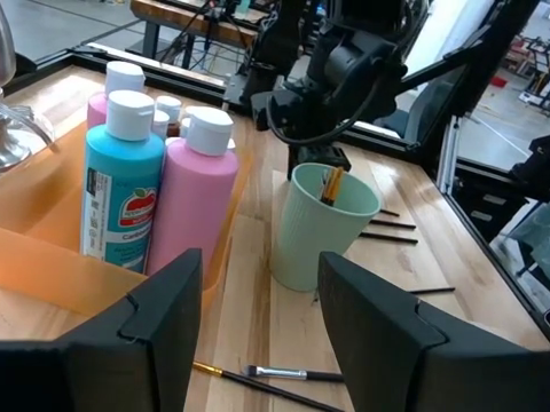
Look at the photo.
Tell me which way, left or right, the TCP should go for the teal bottle seen at (125, 182).
Answer: My answer: left.
How far must you still advance to be level with the pink bottle seen at (197, 188)?
Answer: Something like 0.127 m.
Along the approach direction, how far must the gripper still advance to reach the teal bottle seen at (125, 182)?
Answer: I'd say 0.122 m.
Could you work out how far sideways the hand has to go to line up with the pink bottle seen at (197, 188)?
Answer: It comes to 0.029 m left.
